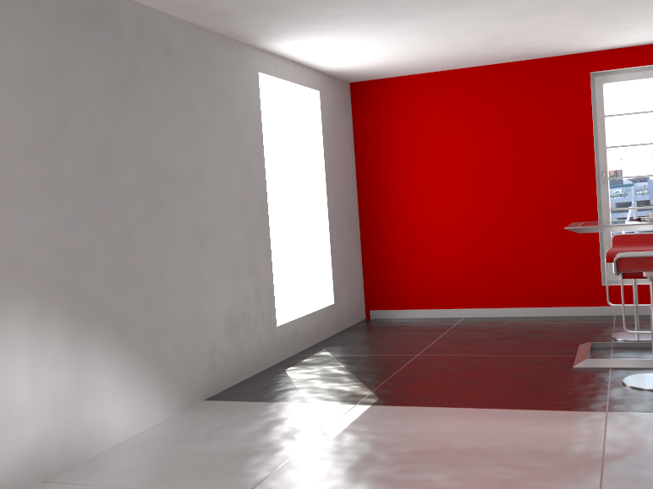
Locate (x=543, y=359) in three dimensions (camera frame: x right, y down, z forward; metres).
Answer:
(1.64, 0.87, 5.61)

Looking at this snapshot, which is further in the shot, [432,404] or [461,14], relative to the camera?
[461,14]

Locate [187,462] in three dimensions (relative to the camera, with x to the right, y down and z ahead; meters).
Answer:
(-0.71, 1.12, 3.88)

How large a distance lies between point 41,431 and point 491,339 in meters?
4.00

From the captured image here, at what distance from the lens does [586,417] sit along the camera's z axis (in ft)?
13.4

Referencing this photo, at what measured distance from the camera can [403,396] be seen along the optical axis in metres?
4.85

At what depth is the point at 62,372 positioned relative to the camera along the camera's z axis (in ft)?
12.9

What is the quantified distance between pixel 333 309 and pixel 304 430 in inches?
125

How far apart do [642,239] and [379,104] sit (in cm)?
313

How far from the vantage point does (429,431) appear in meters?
4.07

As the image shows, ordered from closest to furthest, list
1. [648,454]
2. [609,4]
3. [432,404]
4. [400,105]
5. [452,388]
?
1. [648,454]
2. [432,404]
3. [452,388]
4. [609,4]
5. [400,105]

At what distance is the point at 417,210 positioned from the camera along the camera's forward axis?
26.2ft

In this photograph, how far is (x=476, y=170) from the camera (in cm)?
772

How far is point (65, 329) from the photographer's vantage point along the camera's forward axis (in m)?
3.95

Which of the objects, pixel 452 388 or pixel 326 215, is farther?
pixel 326 215

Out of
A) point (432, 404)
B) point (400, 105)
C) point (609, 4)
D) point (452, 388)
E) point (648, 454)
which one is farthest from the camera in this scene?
point (400, 105)

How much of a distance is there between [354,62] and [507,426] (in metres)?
4.10

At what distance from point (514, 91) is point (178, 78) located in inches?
151

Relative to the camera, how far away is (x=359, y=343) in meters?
6.84

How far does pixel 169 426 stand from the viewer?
4588 millimetres

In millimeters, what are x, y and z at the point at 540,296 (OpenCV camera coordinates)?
(2174, 534, 7567)

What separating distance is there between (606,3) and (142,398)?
166 inches
